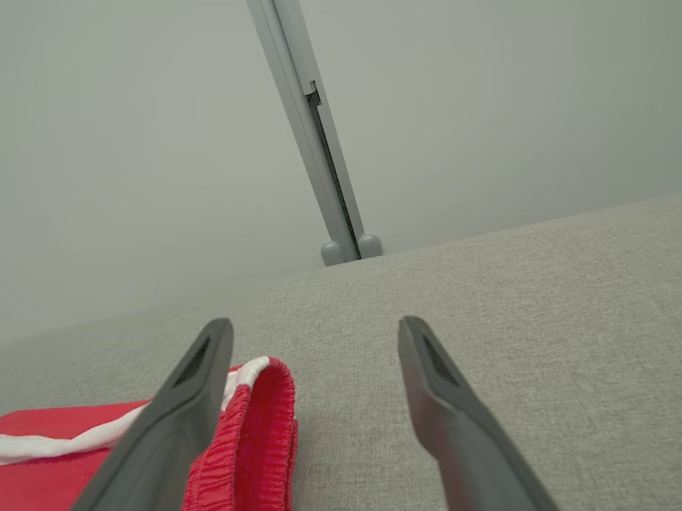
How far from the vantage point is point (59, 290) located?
845 mm

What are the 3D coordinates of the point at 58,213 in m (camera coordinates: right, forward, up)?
(-0.541, 0.753, 0.082)

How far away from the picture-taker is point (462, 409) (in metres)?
0.074

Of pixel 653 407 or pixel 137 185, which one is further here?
pixel 137 185

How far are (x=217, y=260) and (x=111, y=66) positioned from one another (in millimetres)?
356

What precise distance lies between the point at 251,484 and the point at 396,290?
0.198m

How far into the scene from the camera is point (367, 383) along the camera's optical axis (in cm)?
24.0

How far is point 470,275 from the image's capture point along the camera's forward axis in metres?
0.320

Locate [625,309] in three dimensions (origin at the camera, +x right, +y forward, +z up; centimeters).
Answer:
(16.3, 24.4, -3.1)

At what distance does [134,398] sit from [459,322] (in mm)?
241

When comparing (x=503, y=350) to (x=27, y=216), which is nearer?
(x=503, y=350)

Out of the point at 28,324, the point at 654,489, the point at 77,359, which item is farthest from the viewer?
the point at 28,324

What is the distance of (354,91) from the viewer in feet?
2.018

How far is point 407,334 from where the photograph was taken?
0.324 ft

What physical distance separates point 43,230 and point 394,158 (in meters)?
0.688

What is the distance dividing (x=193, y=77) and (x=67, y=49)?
20.1cm

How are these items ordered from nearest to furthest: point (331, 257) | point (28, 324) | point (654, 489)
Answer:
point (654, 489) < point (331, 257) < point (28, 324)

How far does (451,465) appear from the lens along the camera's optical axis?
0.229 ft

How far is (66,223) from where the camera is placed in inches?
30.04

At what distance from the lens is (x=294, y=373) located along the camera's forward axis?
0.869 feet

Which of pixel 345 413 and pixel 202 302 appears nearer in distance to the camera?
pixel 345 413

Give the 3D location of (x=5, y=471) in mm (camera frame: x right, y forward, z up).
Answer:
(-211, 227, -135)

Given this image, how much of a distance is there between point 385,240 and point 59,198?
0.609m
